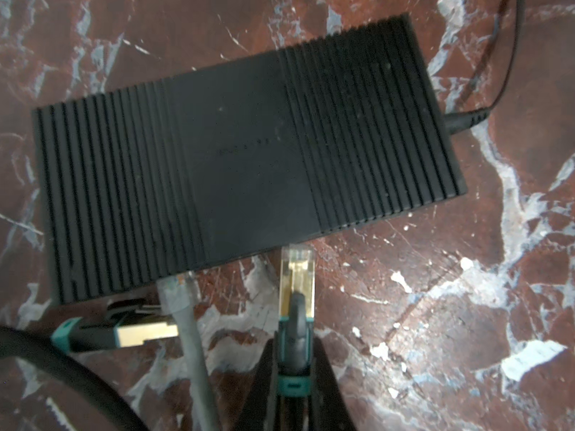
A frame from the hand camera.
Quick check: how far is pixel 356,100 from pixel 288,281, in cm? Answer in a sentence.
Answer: The direct distance between pixel 356,100 and pixel 288,281 works out to 6.4 centimetres.
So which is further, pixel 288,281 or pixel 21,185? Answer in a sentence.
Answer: In this photo, of pixel 288,281 and pixel 21,185, the more distant one is pixel 21,185.
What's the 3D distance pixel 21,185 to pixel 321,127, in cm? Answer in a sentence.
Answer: Pixel 321,127 lies at a distance from pixel 21,185 of about 13.9 centimetres.
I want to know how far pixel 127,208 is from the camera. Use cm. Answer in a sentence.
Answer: The distance between the lens and pixel 127,208 is 8.4 centimetres.
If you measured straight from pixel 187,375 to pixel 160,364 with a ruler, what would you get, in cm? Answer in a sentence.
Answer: Pixel 160,364 lies at a distance from pixel 187,375 of about 1.2 centimetres.
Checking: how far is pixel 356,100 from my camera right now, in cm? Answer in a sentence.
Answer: From the viewpoint of this photo, pixel 356,100 is 8.6 centimetres away.
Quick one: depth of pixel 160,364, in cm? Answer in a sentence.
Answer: In this image, the depth of pixel 160,364 is roughly 10.2 centimetres.
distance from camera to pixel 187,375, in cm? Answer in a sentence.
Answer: From where the picture was taken, pixel 187,375 is about 10.1 centimetres away.
